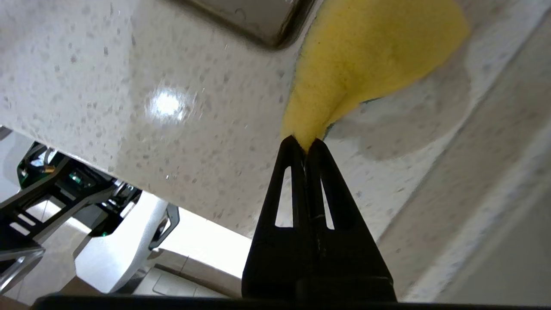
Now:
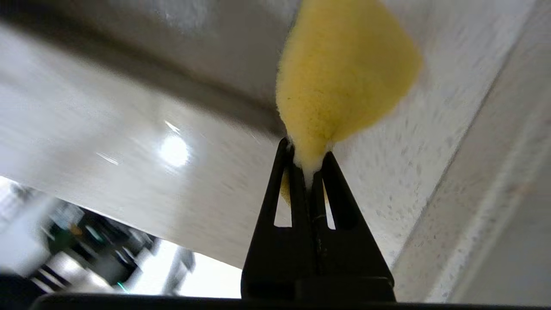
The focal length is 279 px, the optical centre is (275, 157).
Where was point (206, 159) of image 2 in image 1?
[156, 67]
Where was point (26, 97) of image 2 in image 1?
out of view
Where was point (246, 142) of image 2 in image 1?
[210, 47]
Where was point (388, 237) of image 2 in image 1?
[385, 188]
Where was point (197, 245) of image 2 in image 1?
[143, 181]
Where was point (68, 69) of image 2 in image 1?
out of view
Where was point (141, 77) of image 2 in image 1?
out of view
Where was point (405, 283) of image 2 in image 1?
[399, 244]
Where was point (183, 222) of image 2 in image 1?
[125, 149]
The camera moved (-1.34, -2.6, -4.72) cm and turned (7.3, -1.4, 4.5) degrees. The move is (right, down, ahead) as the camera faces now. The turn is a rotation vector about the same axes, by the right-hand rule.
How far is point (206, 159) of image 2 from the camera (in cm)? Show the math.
In image 1: (156, 67)
Lens distortion: small
With the camera's turn undone = (156, 67) rotated by (-7.3, 1.4, -4.5) degrees = (162, 114)
Shift in y = 114 - 159 = -45 px
Pixels from centre = 114 - 157 = -43 px
Depth = (focal length * move down - pixels from centre * move ahead) / shift = (279 * (-2.6) - (-43) * (-4.72)) / (-45) = (-725.4 - 202.96) / (-45) = -928.36 / (-45) = 20.6 cm
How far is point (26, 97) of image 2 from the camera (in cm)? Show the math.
In image 1: out of view, so can't triangulate
Depth: about 19.9 cm
